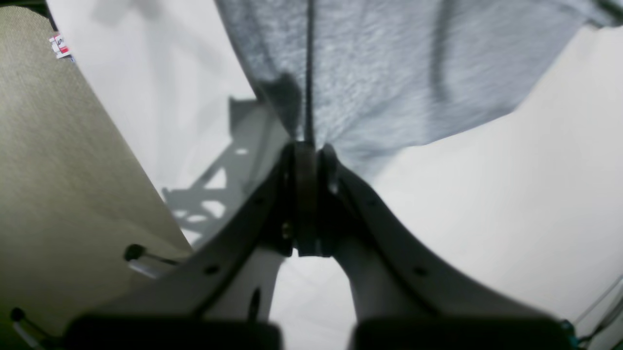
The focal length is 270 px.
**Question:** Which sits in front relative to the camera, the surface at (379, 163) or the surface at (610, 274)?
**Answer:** Going with the surface at (379, 163).

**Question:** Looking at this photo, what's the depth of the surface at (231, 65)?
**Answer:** It's about 20.9 centimeters away.

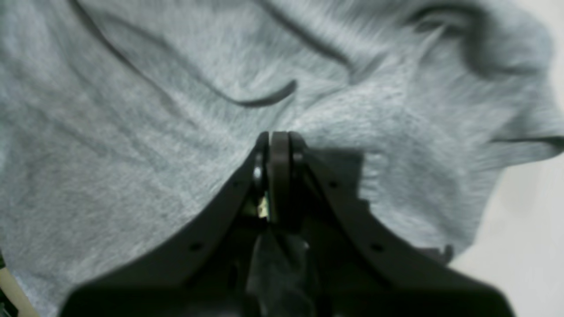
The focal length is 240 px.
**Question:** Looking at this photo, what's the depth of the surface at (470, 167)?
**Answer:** It's about 15.7 centimeters away.

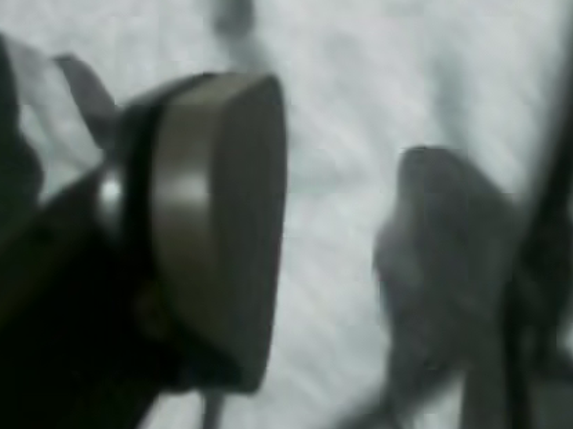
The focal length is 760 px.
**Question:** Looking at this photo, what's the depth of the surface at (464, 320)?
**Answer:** It's about 18.8 centimeters away.

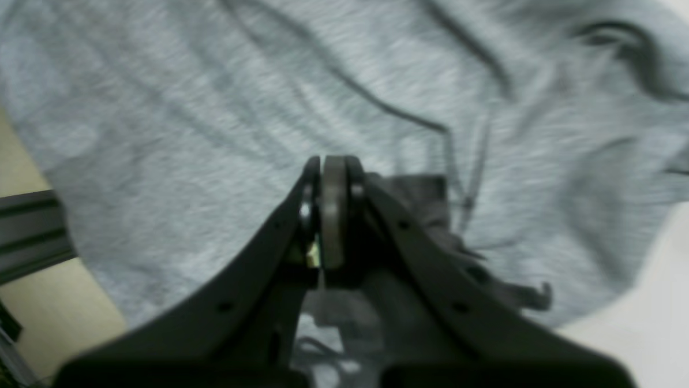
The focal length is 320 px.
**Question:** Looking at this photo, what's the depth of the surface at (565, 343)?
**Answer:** It's about 5.2 centimeters away.

